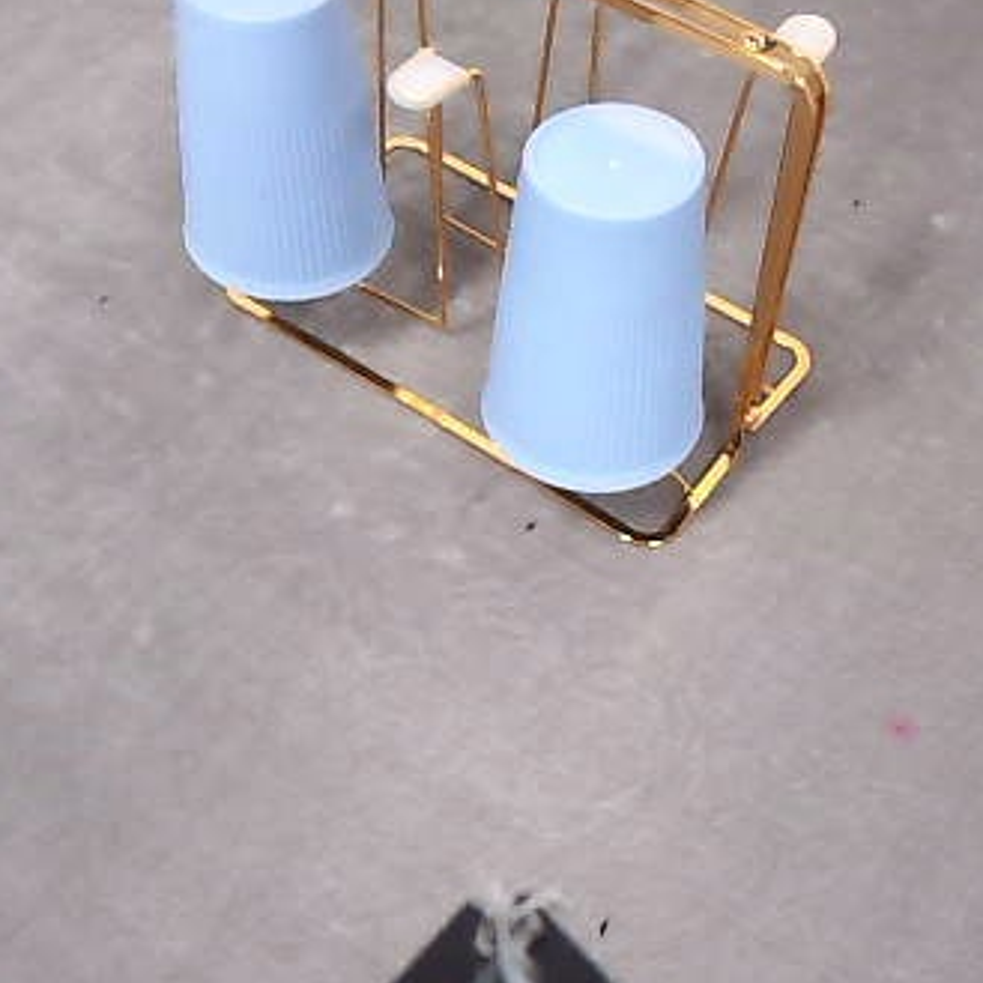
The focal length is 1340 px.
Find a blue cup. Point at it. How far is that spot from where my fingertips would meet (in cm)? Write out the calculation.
Where the fingertips would meet: pixel (512, 933), depth: about 13.4 cm
Blue cup: pixel (288, 213), depth: about 48.1 cm
Forward = object depth - fingertip depth = 48.1 - 13.4 = 34.7 cm
Right of the fingertips: about -8.0 cm
Down from the fingertips: about -19.0 cm
Distance = sqrt(forward^2 + right^2 + down^2) = sqrt(34.7^2 + (-8.0)^2 + (-19.0)^2) = 40.4 cm
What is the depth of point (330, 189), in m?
0.480
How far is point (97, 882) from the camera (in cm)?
44.3
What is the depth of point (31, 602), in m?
0.495
